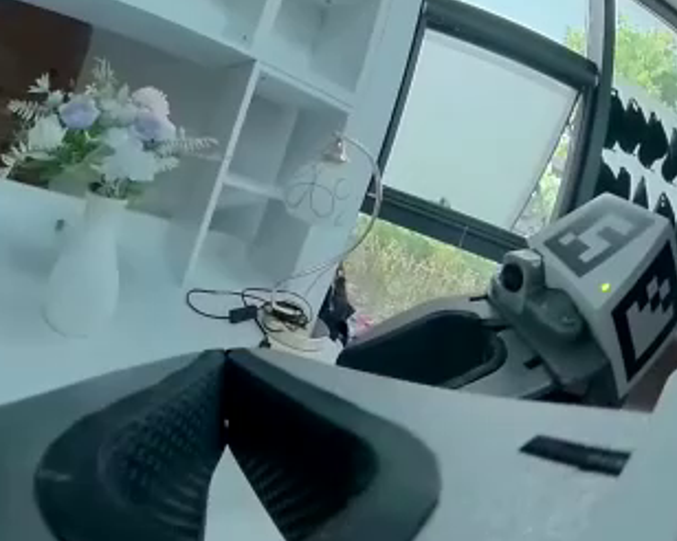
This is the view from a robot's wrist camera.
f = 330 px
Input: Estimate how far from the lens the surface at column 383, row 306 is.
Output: 159.5 centimetres
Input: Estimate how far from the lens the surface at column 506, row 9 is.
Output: 129.8 centimetres
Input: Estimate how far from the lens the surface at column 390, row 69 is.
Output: 94.9 centimetres
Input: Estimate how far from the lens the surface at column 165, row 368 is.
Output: 9.2 centimetres
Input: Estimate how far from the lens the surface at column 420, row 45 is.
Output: 122.3 centimetres
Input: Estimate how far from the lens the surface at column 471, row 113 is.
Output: 142.5 centimetres
